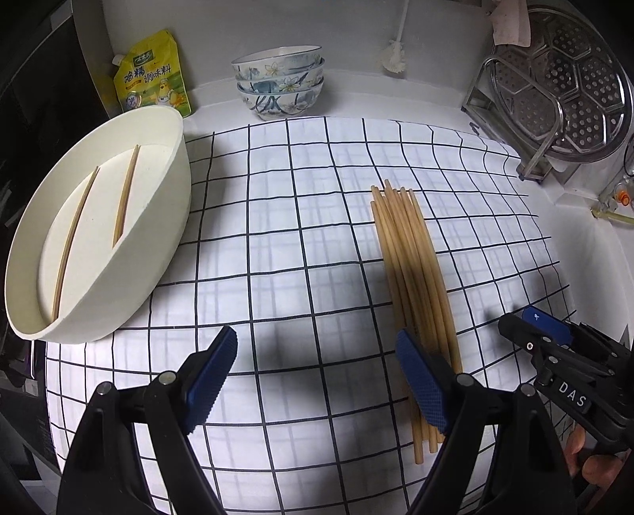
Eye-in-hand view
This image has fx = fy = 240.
1. I'm wondering how far the surface at <146, 238> is from the cream tray located at <167, 222>.
~1 inch
2. Guess how far the surface at <146, 238> is from the lens.
~5 inches
3. So how far away from us is the cream tray located at <167, 222> in this picture?
~6 inches
4. From this vantage point, how far off is the surface at <488, 372>?
~6 inches
